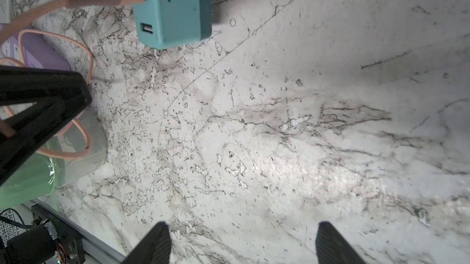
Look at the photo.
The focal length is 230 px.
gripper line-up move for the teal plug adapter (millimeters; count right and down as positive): -46, -68
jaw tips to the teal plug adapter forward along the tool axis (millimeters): 90
